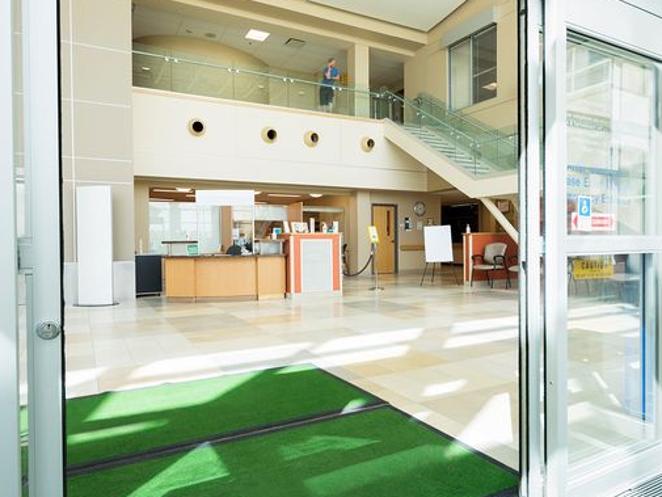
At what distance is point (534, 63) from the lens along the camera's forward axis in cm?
203

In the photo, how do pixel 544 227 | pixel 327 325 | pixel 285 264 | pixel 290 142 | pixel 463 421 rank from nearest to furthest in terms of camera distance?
pixel 544 227 → pixel 463 421 → pixel 327 325 → pixel 285 264 → pixel 290 142

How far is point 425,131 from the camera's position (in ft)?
44.7

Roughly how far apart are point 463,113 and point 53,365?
14.4 m

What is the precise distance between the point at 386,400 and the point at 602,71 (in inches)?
95.8

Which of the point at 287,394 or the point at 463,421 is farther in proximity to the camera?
the point at 287,394

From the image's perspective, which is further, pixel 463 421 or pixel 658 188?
pixel 463 421

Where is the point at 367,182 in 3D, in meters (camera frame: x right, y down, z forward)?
(1.08, -1.94, 14.09)

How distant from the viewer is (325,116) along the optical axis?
1334 centimetres

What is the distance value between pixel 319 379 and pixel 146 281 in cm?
733

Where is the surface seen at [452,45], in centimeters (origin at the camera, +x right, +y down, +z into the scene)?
(368, -615, 1456)

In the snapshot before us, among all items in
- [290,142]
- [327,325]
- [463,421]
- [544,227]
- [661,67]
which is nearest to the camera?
[544,227]

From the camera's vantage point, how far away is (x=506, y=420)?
10.2ft

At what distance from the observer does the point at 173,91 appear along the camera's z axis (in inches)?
441

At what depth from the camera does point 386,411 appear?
127 inches

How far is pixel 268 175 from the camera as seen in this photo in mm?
12511

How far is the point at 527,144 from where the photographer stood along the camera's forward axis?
2.04 meters

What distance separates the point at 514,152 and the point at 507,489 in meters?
9.38

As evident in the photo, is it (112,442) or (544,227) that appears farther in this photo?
(112,442)

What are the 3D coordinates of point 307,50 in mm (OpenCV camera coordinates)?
(-795, -6580, 15838)

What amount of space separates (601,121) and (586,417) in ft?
4.80

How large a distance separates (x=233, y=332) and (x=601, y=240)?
4.78m

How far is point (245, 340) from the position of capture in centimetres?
562
